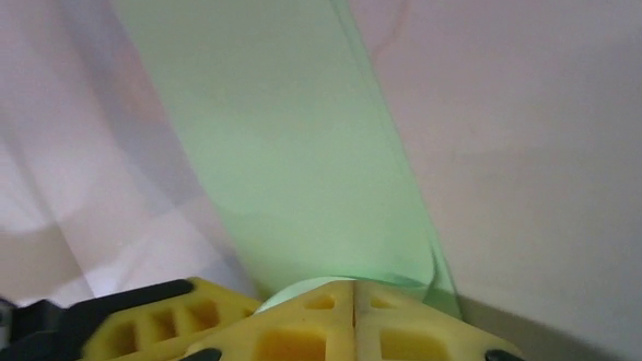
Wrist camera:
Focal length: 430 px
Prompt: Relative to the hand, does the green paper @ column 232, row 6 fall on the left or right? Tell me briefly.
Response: left

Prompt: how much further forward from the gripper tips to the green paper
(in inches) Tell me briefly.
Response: Looks like 1.6 inches.

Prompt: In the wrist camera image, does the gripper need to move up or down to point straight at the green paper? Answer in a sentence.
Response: Head up to aim at the green paper.

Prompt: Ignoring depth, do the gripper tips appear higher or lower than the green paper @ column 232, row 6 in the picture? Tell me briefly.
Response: The gripper tips are lower in the picture.

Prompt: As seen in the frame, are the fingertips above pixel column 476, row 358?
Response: Yes.

